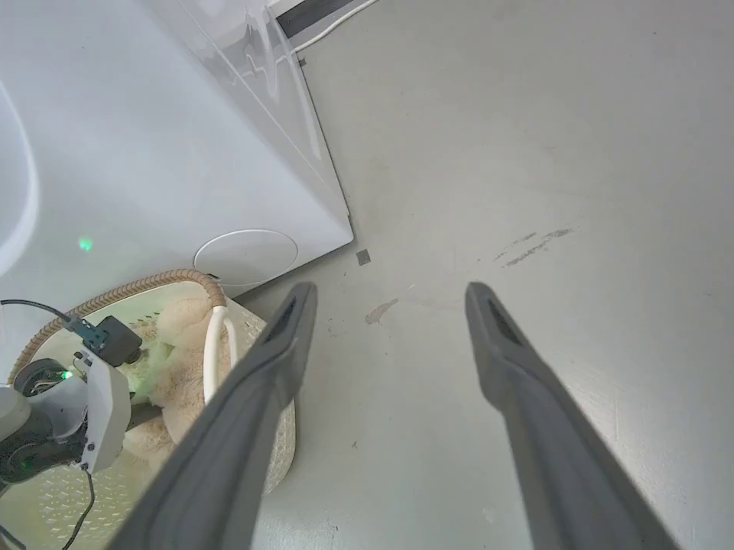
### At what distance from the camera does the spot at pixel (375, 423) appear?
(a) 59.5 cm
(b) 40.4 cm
(b)

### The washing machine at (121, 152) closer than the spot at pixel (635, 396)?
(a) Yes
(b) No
(a)

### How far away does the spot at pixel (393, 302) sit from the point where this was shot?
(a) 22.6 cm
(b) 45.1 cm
(b)

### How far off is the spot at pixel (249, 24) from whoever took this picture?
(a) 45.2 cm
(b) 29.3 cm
(a)

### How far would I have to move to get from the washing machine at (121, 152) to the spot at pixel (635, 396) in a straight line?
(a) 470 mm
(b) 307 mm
(a)

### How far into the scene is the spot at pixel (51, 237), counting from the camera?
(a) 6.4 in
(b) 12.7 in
(b)

